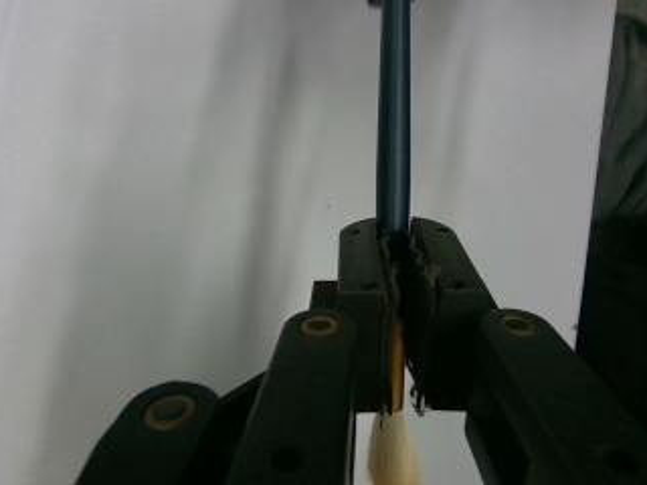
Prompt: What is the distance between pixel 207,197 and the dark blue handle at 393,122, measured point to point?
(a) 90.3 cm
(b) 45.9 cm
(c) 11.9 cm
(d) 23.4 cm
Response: (c)

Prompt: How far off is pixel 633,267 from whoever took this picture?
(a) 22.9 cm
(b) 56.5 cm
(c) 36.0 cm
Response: (a)

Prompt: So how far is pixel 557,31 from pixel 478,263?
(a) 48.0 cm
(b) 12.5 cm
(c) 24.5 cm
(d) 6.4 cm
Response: (b)

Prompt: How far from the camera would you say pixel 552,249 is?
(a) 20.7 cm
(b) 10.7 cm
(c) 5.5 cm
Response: (a)

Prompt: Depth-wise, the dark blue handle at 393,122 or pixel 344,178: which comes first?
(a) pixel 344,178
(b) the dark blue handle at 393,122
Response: (b)

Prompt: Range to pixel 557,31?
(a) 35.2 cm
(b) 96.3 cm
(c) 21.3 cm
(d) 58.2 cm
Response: (c)

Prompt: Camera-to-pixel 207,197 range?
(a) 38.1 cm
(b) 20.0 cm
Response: (b)

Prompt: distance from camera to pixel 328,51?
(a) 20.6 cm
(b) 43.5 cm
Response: (a)

